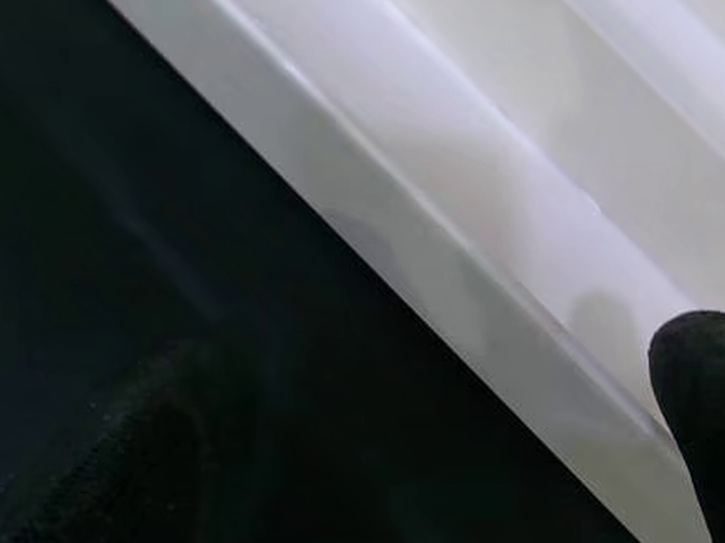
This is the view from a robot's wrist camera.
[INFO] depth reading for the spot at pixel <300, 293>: 5 inches
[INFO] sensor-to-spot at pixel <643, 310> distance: 6 inches
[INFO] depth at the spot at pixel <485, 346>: 5 inches
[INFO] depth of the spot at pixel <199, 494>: 3 inches
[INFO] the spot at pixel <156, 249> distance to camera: 5 inches
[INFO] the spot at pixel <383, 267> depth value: 5 inches
